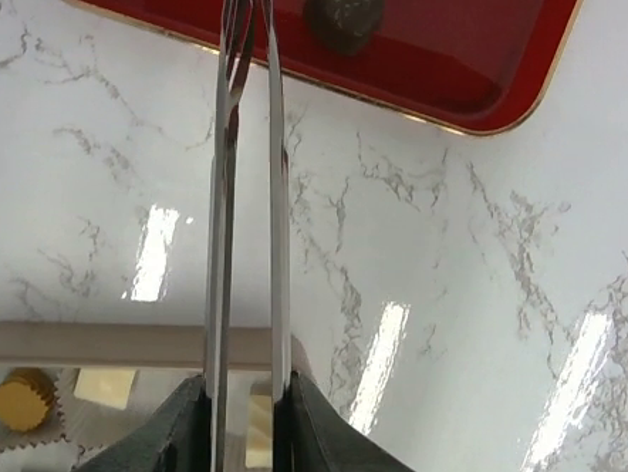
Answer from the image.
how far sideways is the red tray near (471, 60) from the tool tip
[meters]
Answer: right 0.107
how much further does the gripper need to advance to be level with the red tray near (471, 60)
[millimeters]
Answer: 182
